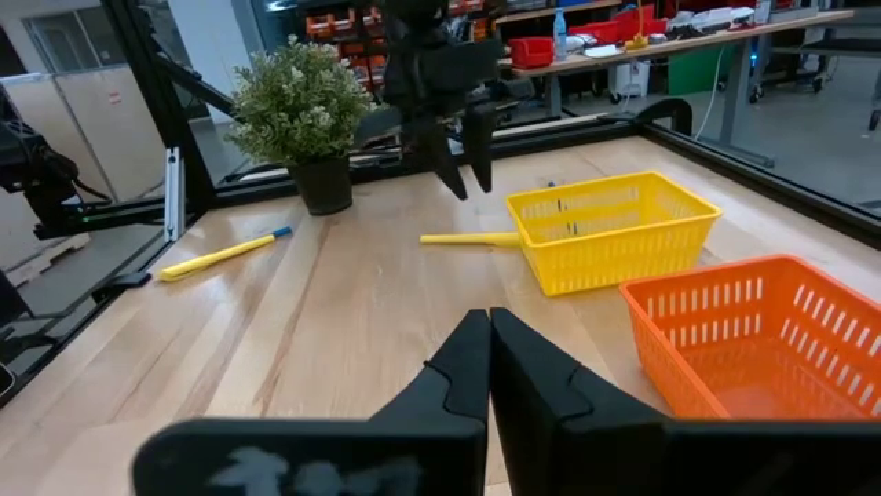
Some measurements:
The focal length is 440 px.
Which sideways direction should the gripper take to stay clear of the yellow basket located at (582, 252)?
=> left
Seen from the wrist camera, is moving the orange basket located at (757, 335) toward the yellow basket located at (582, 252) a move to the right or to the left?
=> left
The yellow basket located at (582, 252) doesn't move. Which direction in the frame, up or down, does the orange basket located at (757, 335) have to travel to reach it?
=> up
